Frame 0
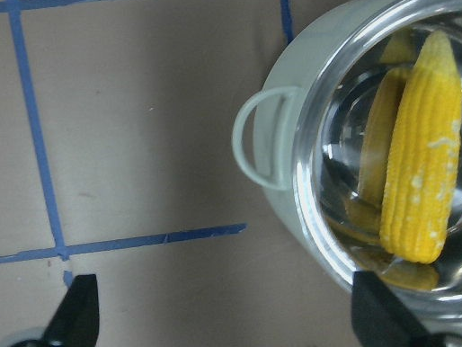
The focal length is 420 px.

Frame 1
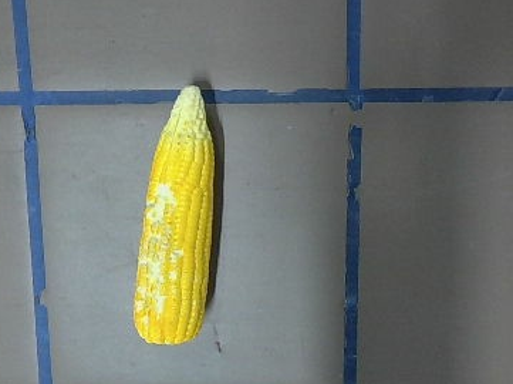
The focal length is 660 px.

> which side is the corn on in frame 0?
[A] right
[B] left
A
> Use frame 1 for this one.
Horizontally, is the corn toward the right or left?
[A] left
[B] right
A
